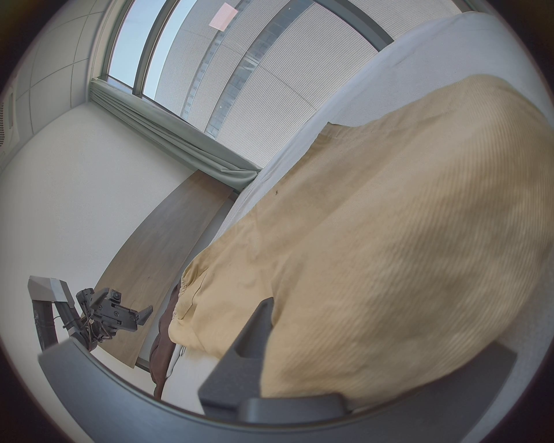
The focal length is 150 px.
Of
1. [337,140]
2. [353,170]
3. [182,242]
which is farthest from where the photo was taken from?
[182,242]

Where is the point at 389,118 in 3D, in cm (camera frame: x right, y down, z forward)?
(10.1, -9.2, 9.5)

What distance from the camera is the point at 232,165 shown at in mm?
1159

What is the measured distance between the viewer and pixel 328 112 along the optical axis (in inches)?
15.03

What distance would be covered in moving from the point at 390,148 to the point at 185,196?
4.123 feet

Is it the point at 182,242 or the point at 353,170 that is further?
the point at 182,242

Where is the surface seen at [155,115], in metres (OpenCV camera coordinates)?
(-1.006, -0.898, 0.873)

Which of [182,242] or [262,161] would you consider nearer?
[182,242]

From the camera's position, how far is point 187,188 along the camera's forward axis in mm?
1095

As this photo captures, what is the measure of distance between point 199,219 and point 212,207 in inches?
6.07

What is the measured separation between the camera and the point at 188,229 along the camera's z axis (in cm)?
95.7

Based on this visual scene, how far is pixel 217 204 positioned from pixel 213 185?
201 millimetres

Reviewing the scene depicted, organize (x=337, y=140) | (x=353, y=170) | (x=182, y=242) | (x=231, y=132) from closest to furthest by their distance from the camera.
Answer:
(x=353, y=170)
(x=337, y=140)
(x=182, y=242)
(x=231, y=132)

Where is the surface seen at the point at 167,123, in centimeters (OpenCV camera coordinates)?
(-88.2, -81.2, 92.1)

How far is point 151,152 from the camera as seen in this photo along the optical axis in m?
1.050

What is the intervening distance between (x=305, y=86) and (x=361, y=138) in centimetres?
105.7

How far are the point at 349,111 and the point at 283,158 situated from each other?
305mm

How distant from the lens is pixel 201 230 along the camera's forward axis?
3.306ft

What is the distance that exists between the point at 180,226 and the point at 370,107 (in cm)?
112.1

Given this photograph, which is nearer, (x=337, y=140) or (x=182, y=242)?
(x=337, y=140)

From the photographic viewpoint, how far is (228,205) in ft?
4.103

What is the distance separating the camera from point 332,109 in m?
0.353

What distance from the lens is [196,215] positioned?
104.0 cm
